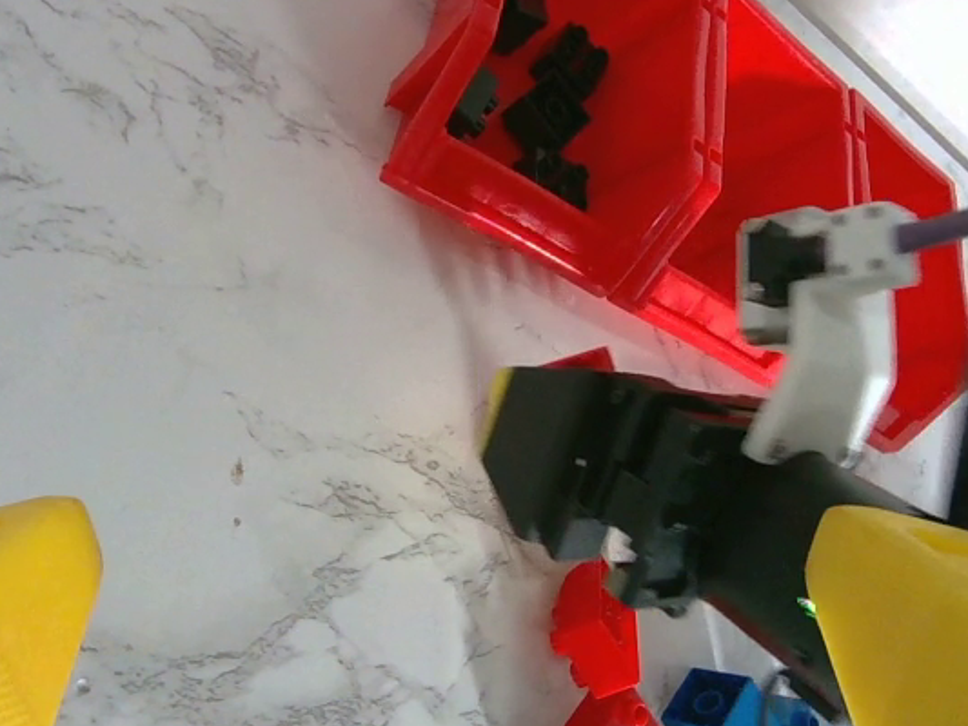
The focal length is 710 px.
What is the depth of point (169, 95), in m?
0.26
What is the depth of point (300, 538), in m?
0.25
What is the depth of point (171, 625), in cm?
21.9
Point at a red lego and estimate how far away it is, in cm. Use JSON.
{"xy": [596, 628], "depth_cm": 26.7}
